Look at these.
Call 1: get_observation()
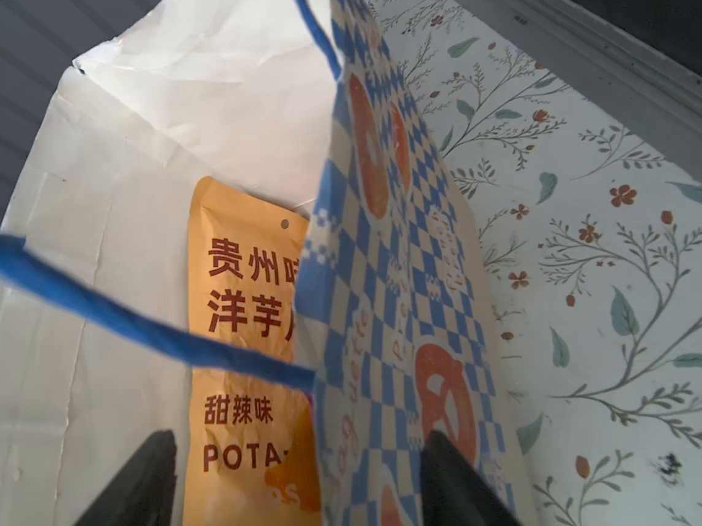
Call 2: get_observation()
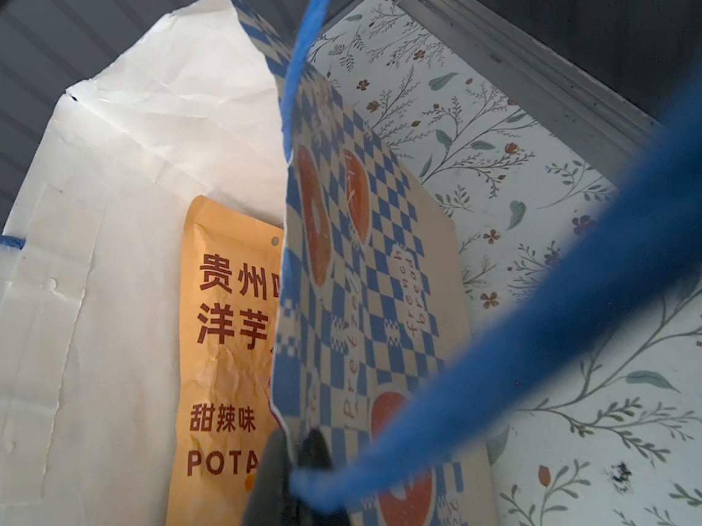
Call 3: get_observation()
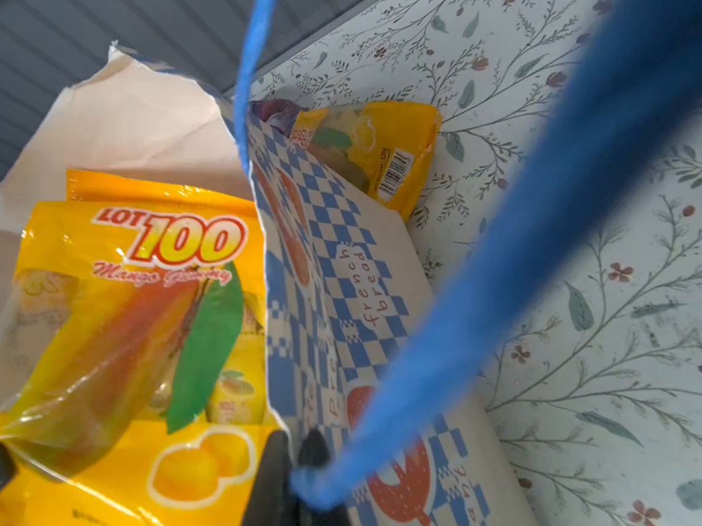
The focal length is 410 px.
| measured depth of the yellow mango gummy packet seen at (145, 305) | 15.4cm |
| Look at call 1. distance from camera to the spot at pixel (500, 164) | 38.0cm |
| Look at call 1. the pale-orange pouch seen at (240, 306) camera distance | 24.6cm |
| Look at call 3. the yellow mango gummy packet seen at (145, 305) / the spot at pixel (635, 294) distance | 31.7cm |
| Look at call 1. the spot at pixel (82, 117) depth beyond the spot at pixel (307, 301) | 11.7cm |
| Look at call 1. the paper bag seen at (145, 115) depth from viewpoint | 23.3cm |
